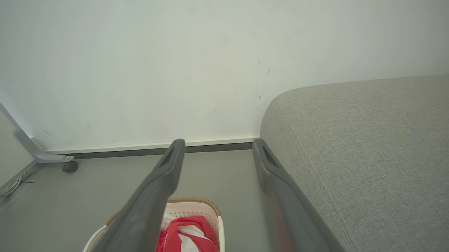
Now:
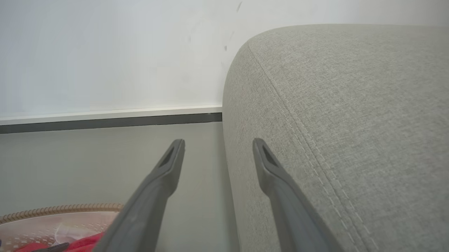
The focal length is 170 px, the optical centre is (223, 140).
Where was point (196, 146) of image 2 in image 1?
[239, 167]
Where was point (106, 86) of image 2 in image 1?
[178, 126]
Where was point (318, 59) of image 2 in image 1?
[314, 114]
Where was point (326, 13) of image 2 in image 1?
[331, 69]
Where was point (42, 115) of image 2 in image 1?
[132, 145]
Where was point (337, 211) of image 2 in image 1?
[315, 179]
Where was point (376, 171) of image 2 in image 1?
[329, 164]
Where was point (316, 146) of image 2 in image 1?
[308, 156]
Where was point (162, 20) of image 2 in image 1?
[219, 85]
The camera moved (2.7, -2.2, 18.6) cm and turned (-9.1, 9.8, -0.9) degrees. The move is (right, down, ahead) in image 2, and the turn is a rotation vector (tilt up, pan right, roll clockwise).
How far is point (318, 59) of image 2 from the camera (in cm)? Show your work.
In image 1: (314, 114)
Lens distortion: small
Corrected for the turn = (314, 114) rotated by (9.1, -9.8, 0.9) degrees = (282, 90)
Shift in x = 282 - 318 = -36 px
Pixels from centre = 282 - 223 = 59 px
Depth = (focal length * move right - pixels from centre * move ahead) / shift = (170 * 2.7 - 59 * 18.6) / (-36) = (459 - 1097.4) / (-36) = -638.4 / (-36) = 17.7 cm
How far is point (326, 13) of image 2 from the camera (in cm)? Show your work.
In image 1: (331, 69)
Lens distortion: too large to triangulate
Depth ~ 39.6 cm
